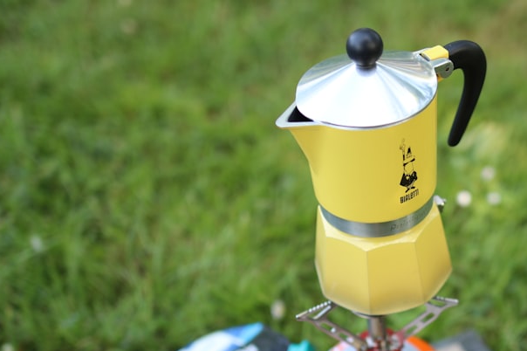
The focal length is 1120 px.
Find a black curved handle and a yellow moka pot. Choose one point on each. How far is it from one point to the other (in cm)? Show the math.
Black curved handle: at (471, 83), depth ≈ 73.1 cm
Yellow moka pot: at (380, 168), depth ≈ 68.4 cm
Offset across the image ≈ 8.4 cm
Depth offset = 73.1 - 68.4 = 4.7 cm
Straight-line distance = sqrt(offset across the image^2 + depth offset^2) = sqrt(8.4^2 + 4.7^2) = 9.6 cm
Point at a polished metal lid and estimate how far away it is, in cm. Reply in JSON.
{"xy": [366, 86], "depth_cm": 67.8}
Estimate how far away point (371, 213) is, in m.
0.703
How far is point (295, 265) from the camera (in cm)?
108.6
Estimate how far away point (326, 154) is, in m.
0.688
